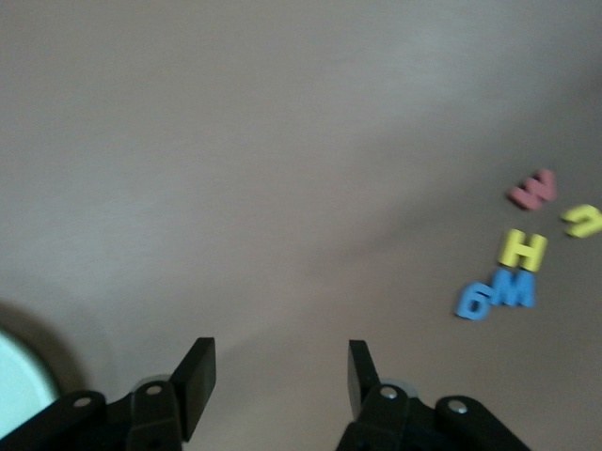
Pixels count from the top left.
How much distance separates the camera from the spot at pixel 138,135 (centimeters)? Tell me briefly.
Looking through the camera, the spot at pixel 138,135 is about 29.6 cm away.
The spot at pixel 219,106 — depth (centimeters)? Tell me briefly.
The z-distance from the camera to the spot at pixel 219,106 is 29.5 cm.
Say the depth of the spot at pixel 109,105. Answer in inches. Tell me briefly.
Looking through the camera, the spot at pixel 109,105 is about 11.5 in away.
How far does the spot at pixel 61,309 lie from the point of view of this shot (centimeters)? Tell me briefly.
The spot at pixel 61,309 sits 31.2 cm from the camera.
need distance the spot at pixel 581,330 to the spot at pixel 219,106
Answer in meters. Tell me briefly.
Going straight from the spot at pixel 581,330 to the spot at pixel 219,106 covers 0.376 m.
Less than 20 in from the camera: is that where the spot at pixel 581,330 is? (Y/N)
Y
